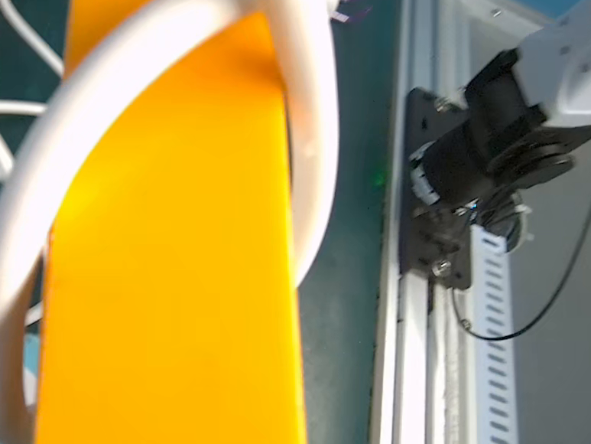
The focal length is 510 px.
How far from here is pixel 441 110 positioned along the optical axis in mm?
561

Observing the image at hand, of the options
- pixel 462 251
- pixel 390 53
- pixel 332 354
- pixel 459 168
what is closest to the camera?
pixel 332 354

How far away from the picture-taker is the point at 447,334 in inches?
19.05

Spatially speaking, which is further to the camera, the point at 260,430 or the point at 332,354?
the point at 332,354

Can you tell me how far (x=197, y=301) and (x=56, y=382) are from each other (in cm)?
1.8

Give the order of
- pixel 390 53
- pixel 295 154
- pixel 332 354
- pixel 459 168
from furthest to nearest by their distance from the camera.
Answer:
pixel 390 53 > pixel 459 168 > pixel 332 354 > pixel 295 154

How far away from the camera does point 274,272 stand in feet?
0.212

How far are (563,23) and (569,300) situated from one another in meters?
0.273

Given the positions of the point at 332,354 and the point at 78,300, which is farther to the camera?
the point at 332,354

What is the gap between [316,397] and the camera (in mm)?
408

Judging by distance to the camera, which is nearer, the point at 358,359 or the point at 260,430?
the point at 260,430

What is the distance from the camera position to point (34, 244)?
59mm

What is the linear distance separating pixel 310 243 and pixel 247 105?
0.029m

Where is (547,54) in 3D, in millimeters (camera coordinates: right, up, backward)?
(162, 108, -402)

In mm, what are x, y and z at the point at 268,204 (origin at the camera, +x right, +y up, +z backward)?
(-4, 2, -67)

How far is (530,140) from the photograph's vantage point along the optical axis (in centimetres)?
42.5

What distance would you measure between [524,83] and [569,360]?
25.7 cm

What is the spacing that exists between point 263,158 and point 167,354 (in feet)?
0.086

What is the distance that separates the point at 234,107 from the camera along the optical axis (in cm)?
7.0

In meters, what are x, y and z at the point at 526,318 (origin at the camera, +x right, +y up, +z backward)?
(0.196, -0.080, -0.539)

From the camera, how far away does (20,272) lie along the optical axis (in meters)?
0.059

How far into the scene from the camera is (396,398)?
0.443m

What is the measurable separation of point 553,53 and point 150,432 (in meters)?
0.408
